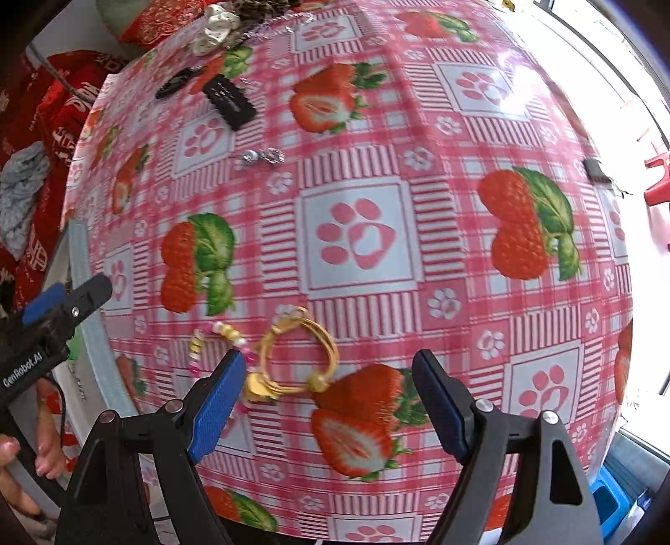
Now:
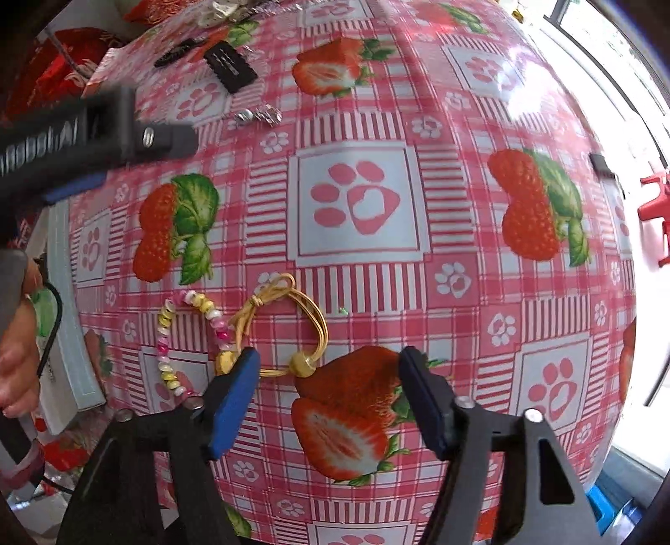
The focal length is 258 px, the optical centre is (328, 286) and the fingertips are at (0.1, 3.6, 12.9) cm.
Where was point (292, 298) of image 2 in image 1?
[306, 327]
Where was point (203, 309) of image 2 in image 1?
[229, 337]
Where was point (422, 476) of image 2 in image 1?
[424, 473]
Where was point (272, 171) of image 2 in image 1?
[280, 211]
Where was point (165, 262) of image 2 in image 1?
[191, 295]
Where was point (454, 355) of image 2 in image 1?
[447, 369]
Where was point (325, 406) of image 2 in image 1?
[339, 415]
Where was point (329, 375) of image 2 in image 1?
[341, 389]
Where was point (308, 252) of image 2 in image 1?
[318, 286]
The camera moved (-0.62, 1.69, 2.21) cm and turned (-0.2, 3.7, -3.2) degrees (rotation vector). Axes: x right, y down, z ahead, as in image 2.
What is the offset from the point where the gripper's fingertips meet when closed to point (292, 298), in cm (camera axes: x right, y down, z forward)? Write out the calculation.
In image 1: (306, 327)
Lens distortion: small
Corrected for the turn = (306, 327) rotated by (0.2, -3.7, 3.2) degrees = (287, 325)
Parallax in y = 325 - 298 = 27 px
Pixels from centre = 325 - 286 = 39 px
Depth = (focal length × move down - pixels from centre × move ahead) / parallax = (258 × 1.69 - 39 × 2.21) / 27 = (436.02 - 86.19) / 27 = 349.83 / 27 = 13.0 cm
Right of the camera = (x - centre x) × depth / focal length = (292 - 328) × 13.0 / 258 = -1.8 cm
Down from the camera = (y - centre y) × depth / focal length = (298 - 286) × 13.0 / 258 = 0.6 cm
Offset = (right, down, depth) - fingertips = (-1.8, 0.6, 13.0) - (0.1, 3.6, 12.9) = (-1.9, -3.0, 0.1) cm
Between the fingers? no
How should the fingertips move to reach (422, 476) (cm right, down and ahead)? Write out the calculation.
In image 1: (424, 473)
Lens distortion: significant, but it mostly cancels in the depth
Corrected for the turn = (424, 473) rotated by (0.2, -3.7, 3.2) degrees = (395, 472)
Parallax in x = 395 - 422 = -27 px
Pixels from centre = 395 - 328 = 67 px
Depth = (focal length × move right - pixels from centre × move ahead) / parallax = (258 × (-0.62) - 67 × 2.21) / (-27) = (-159.96 - 148.07) / (-27) = -308.03 / (-27) = 11.4 cm
Right of the camera ≈ 5.6 cm
Down from the camera ≈ 11.3 cm
Offset = (right, down, depth) - fingertips = (5.6, 11.3, 11.4) - (0.1, 3.6, 12.9) = (5.5, 7.7, -1.5) cm
Between the fingers? no
